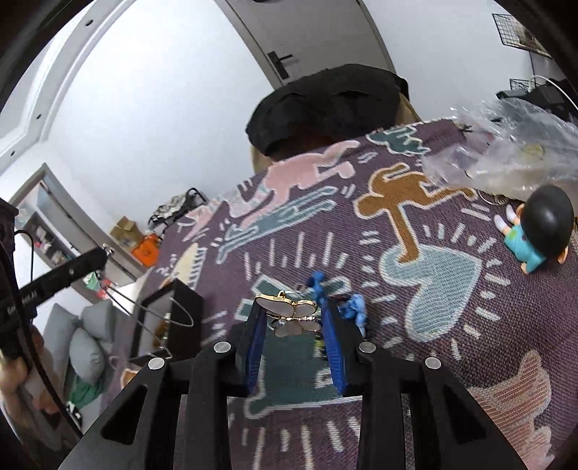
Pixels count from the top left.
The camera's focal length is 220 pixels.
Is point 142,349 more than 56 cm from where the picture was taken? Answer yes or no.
No
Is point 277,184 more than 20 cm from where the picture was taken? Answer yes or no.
Yes
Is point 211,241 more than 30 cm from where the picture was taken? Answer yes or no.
Yes
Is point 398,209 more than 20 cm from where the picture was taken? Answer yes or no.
Yes
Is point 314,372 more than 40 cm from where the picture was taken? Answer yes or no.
No
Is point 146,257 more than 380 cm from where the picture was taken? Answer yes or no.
No
